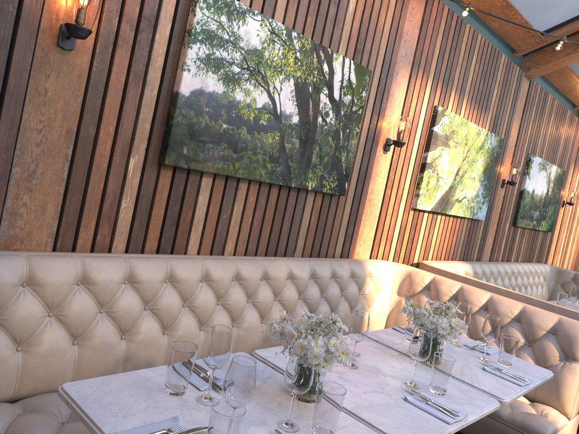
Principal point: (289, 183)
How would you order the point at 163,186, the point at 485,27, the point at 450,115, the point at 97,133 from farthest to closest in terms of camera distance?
the point at 485,27 → the point at 450,115 → the point at 163,186 → the point at 97,133

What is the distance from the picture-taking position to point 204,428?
1446mm

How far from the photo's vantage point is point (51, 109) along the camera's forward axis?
2.31m

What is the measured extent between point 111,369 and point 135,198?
0.87m

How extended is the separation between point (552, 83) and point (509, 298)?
4.34 meters

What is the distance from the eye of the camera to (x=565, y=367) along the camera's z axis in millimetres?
3297

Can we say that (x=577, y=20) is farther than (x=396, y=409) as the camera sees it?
Yes

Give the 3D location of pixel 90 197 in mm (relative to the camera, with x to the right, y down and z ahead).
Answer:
(-995, 71, 2497)

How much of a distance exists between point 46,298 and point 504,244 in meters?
5.96

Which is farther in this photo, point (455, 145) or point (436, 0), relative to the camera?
point (455, 145)

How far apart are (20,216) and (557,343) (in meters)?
3.38

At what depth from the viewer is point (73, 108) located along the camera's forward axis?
2.38 metres

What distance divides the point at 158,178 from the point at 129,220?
0.27 meters

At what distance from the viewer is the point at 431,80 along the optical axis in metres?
4.63

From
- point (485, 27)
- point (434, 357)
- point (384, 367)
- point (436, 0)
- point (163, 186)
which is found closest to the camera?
point (434, 357)

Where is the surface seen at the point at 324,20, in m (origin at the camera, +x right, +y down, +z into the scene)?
(0.24, -1.13, 3.47)

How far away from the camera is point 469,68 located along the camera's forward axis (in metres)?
5.11

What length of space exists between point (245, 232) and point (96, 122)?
4.03ft

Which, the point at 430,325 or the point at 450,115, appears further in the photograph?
the point at 450,115

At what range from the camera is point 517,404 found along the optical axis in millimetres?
3160

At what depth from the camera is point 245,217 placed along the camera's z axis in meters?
3.26

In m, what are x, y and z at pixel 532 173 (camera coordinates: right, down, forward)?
(3.31, -0.13, 6.83)

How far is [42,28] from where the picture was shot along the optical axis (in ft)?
7.29
